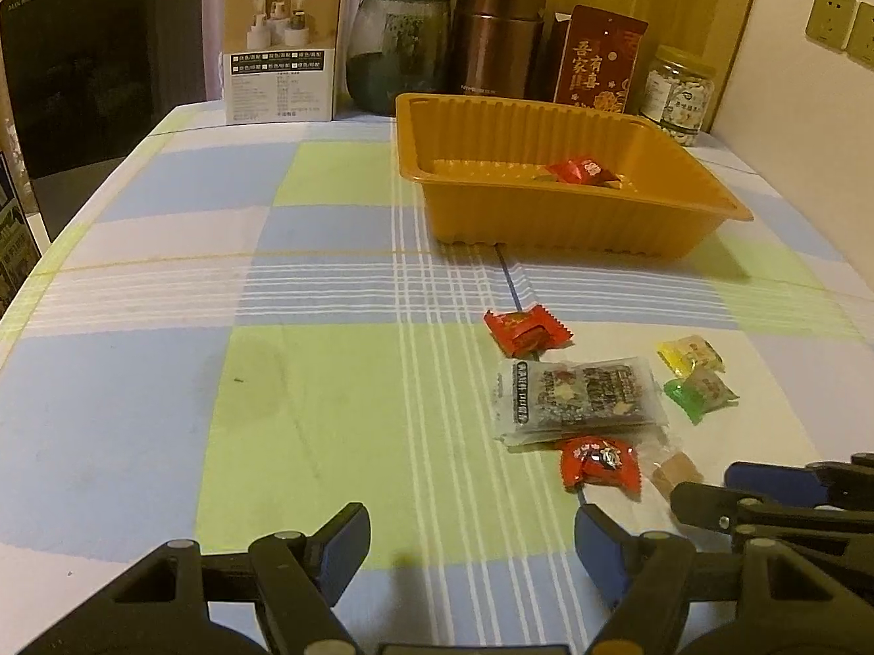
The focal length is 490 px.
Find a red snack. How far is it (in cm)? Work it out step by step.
Location: (587, 459)
Edge pixels: (599, 483), (602, 437)
Size in the image = √((602 - 599)² + (483 - 437)²) = 46 px
Physical size ≈ 2.2 cm
Depth = focal length · physical size / size in the image = 490 · 2.2 / 46 = 23.4 cm
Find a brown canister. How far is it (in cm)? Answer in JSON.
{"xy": [495, 31], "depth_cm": 46.2}
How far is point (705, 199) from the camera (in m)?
0.366
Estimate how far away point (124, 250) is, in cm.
29.6
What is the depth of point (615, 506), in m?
0.220
